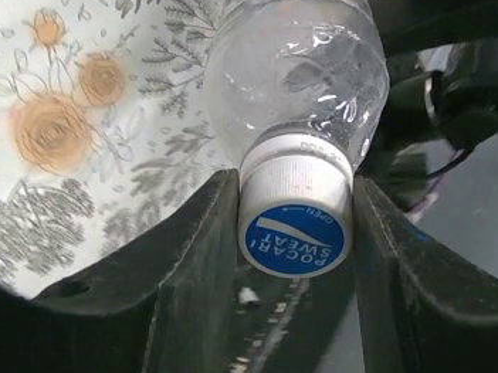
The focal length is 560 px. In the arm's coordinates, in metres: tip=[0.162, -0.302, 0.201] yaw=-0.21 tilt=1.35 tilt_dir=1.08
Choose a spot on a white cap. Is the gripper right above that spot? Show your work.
White cap: at (294, 173)
Spot straight below the gripper: (295, 188)
Error right in the picture ≈ -0.008 m
Error up in the picture ≈ 0.001 m
Picture right, in the arm's axes = (cos(yaw), sin(yaw)) = (cos(-0.21), sin(-0.21)) = (0.978, -0.208)
Picture up, in the arm's axes = (-sin(yaw), cos(yaw)) = (0.208, 0.978)
Move = error right × picture right + error up × picture up = -0.008 × (0.978, -0.208) + 0.001 × (0.208, 0.978) = (-0.008, 0.003) m
Goal = tip + move = (0.162, -0.302) + (-0.008, 0.003) = (0.154, -0.299) m
Distance to move = √((-0.008)² + 0.003²) = 0.009 m
Lined up (within 0.02 m)? 0.009 < 0.02, so yes
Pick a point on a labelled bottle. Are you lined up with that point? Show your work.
Labelled bottle: at (294, 70)
Spot straight below the gripper: (295, 188)
Error right in the picture ≈ 0.010 m
Error up in the picture ≈ 0.041 m
Picture right, in the arm's axes = (cos(yaw), sin(yaw)) = (cos(-0.21), sin(-0.21)) = (0.978, -0.208)
Picture up, in the arm's axes = (-sin(yaw), cos(yaw)) = (0.208, 0.978)
Move = error right × picture right + error up × picture up = 0.010 × (0.978, -0.208) + 0.041 × (0.208, 0.978) = (0.018, 0.038) m
Goal = tip + move = (0.162, -0.302) + (0.018, 0.038) = (0.180, -0.264) m
Distance to move = √(0.018² + 0.038²) = 0.042 m
Lined up (within 0.02 m)? 0.042 ≥ 0.02, so no
